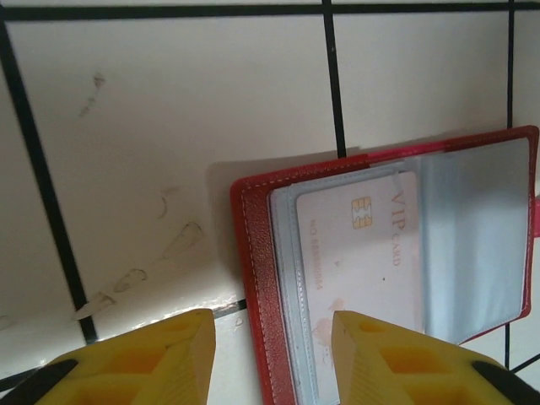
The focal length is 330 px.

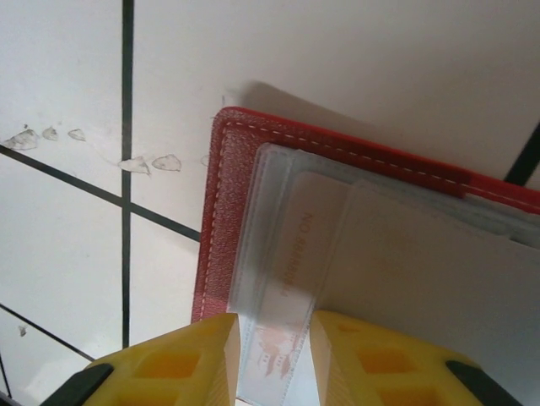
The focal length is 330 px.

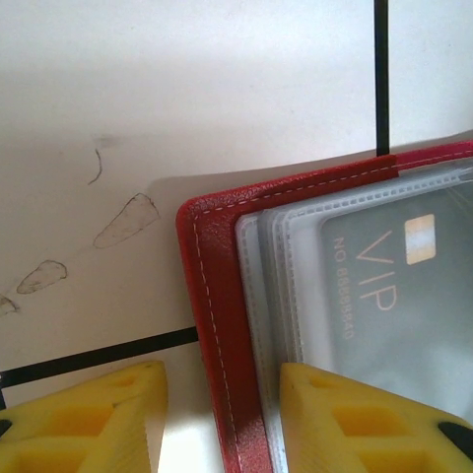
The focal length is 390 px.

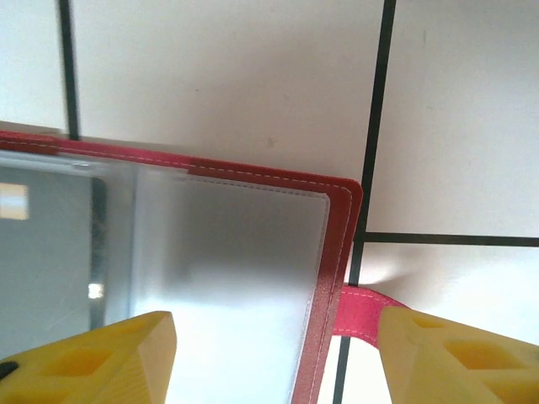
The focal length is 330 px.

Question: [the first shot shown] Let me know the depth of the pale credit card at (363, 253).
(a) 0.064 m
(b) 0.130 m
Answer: b

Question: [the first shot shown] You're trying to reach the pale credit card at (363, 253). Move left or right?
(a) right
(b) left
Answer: a

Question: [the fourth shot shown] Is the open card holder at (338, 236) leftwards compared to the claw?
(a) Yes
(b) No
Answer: b

